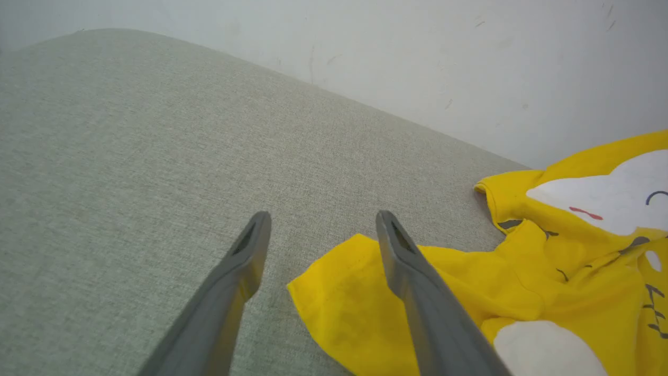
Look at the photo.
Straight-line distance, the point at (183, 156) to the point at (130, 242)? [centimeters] 6.9 centimeters
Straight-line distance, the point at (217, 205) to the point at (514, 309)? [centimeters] 18.5 centimeters
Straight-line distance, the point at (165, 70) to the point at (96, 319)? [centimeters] 24.6 centimeters
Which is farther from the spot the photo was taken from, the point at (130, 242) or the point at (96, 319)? The point at (130, 242)
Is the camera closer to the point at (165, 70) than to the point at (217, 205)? Nope
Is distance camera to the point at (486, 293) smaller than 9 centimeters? Nope
